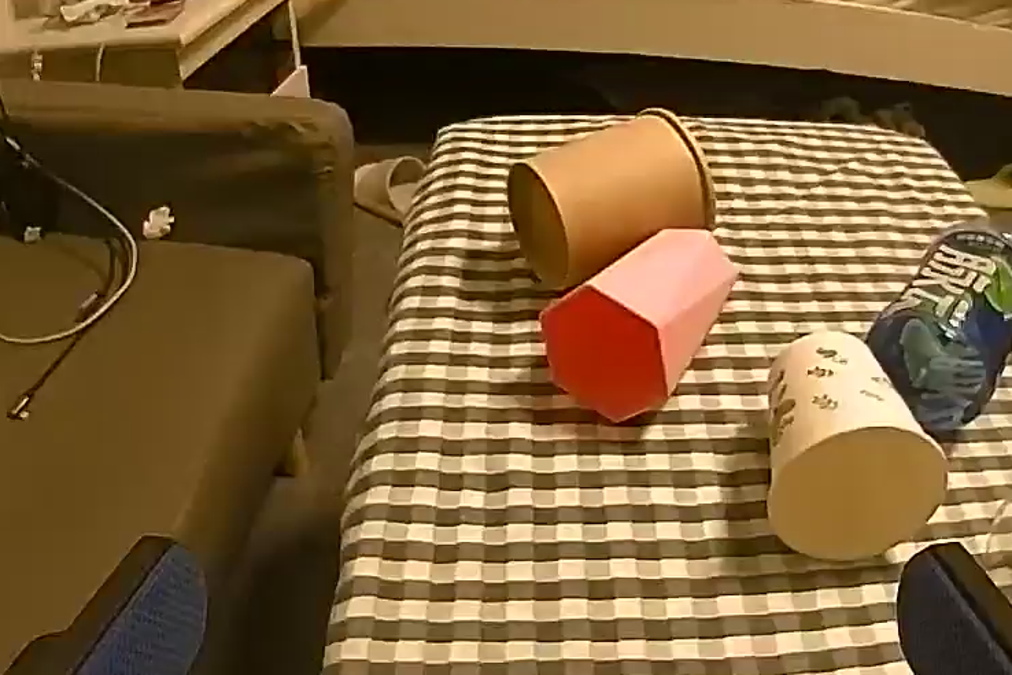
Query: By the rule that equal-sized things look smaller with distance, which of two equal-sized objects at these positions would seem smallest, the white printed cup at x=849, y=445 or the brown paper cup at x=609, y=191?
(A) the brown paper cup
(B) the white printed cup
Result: (A) the brown paper cup
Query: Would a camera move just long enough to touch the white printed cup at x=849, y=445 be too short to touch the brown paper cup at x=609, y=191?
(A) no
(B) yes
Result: (B) yes
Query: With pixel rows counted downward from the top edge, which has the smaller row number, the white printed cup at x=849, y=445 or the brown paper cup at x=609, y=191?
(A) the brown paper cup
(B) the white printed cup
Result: (A) the brown paper cup
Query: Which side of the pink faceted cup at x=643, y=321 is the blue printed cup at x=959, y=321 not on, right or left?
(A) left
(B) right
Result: (A) left
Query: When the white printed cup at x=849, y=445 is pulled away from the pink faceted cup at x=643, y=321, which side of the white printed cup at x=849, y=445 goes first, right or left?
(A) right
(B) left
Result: (A) right
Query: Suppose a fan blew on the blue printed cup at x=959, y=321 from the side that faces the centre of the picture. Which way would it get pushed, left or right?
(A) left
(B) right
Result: (B) right
